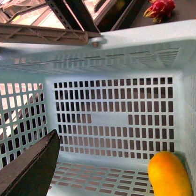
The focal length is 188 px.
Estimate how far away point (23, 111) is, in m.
0.38
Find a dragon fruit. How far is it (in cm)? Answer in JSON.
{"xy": [160, 8], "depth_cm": 92.9}
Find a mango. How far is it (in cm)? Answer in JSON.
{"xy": [168, 177], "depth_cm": 29.5}
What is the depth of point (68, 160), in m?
0.46
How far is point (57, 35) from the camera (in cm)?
17.2
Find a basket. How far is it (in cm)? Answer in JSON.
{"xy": [107, 118], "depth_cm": 42.0}
